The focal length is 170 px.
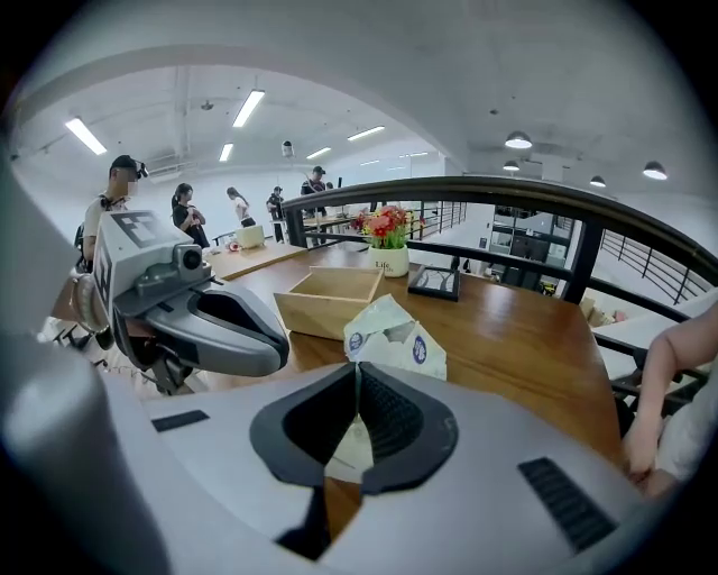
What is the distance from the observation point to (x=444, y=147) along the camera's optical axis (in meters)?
2.910

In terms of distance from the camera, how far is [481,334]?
238mm

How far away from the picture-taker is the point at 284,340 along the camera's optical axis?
0.377 feet

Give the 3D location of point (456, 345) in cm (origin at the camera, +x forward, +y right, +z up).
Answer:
(22.7, 14.4, -9.3)

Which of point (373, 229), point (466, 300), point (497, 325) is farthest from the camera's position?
point (373, 229)

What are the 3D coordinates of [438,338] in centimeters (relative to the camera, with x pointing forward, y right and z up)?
(24.6, 12.2, -8.7)

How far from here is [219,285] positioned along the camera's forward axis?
13.6cm

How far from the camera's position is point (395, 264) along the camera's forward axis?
443 mm

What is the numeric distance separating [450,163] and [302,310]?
5.555 meters

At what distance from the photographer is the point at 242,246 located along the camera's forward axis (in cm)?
96.5

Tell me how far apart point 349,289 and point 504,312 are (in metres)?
0.316

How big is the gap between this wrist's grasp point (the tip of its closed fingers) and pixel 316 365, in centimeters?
14.0

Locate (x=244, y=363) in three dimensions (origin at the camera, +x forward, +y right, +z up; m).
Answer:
(0.090, -0.074, -0.051)

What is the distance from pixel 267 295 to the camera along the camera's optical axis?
425mm

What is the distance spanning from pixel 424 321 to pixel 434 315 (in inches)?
1.15

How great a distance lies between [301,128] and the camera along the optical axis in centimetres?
348.8

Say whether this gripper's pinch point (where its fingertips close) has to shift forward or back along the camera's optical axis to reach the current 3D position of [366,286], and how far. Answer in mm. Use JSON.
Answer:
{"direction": "forward", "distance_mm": 219}

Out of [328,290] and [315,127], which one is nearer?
[328,290]

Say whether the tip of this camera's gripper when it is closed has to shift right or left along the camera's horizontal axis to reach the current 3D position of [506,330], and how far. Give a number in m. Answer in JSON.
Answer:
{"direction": "right", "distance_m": 0.257}

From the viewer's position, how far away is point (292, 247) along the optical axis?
0.846 meters

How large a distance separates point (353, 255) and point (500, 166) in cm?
644.1

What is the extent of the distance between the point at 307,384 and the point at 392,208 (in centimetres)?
41.8

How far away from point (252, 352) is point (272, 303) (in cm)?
32.8

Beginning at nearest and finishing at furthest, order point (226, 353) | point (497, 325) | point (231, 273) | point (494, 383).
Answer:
point (226, 353) < point (494, 383) < point (497, 325) < point (231, 273)

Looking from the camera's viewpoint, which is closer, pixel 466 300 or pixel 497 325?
pixel 497 325

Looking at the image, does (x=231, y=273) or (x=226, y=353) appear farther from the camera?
(x=231, y=273)

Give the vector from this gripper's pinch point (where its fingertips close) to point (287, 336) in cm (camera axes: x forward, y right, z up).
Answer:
(17.0, -12.0, -4.0)
